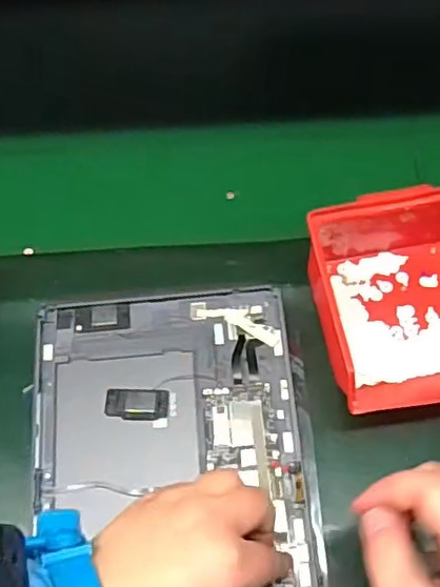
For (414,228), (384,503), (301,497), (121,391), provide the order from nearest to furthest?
(384,503), (301,497), (121,391), (414,228)

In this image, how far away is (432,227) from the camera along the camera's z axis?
0.470 metres

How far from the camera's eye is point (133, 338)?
16.59 inches

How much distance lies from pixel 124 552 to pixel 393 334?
0.245m

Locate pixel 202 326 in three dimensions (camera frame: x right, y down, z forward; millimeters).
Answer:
(-12, 24, 423)

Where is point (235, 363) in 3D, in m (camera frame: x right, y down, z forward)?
(0.010, 0.047, 0.407)

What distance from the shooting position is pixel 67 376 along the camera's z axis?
0.411 metres

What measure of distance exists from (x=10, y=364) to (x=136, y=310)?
4.04 inches

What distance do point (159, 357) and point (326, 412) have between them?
0.122 m

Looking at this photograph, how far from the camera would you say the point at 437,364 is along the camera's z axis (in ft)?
1.382

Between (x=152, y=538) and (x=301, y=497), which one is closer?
(x=152, y=538)

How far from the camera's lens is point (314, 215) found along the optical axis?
40.8cm

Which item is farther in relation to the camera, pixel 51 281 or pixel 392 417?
pixel 51 281

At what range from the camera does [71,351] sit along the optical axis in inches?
16.56

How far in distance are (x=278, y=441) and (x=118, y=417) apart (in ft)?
0.342

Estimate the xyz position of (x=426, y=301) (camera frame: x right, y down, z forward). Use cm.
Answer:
(14.8, 0.7, 44.3)

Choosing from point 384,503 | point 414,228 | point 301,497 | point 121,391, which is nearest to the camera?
point 384,503

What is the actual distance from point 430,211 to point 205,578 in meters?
0.321

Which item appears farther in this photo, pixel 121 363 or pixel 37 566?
pixel 121 363

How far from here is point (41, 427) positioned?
392mm

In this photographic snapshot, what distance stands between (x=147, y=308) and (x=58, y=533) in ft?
0.594

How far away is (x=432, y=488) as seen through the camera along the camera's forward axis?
25.1cm

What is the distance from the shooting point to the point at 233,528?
0.961ft
